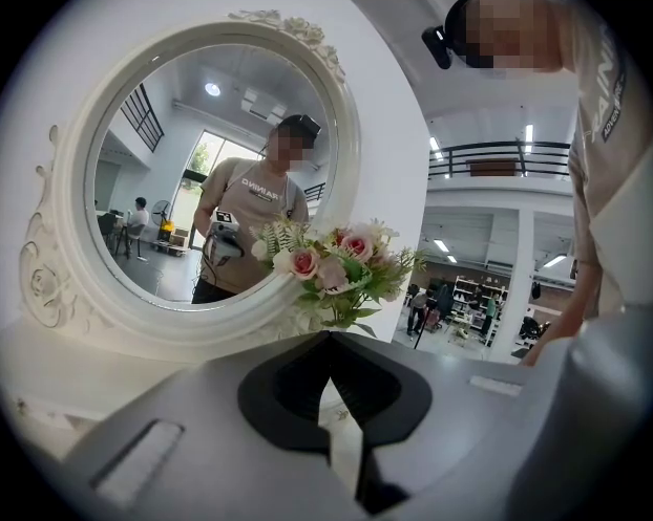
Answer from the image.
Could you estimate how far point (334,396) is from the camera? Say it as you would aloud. Twenty-four centimetres
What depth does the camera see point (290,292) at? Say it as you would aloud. Twenty-seven centimetres
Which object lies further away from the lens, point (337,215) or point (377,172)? Point (377,172)
